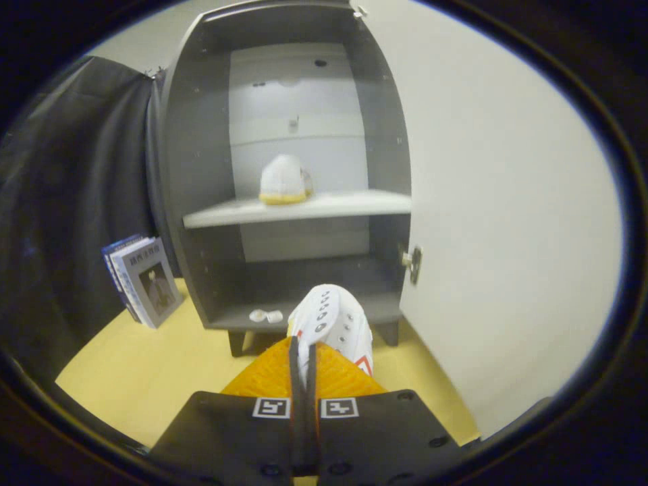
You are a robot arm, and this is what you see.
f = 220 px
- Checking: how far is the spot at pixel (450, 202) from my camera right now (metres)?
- 0.214 metres
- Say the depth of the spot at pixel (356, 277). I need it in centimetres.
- 46.3 centimetres
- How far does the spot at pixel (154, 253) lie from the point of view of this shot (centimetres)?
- 45.5 centimetres
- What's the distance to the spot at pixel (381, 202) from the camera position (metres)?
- 0.303 metres
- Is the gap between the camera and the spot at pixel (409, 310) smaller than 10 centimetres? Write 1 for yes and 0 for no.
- 0
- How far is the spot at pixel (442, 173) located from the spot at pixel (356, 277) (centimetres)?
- 31.0 centimetres
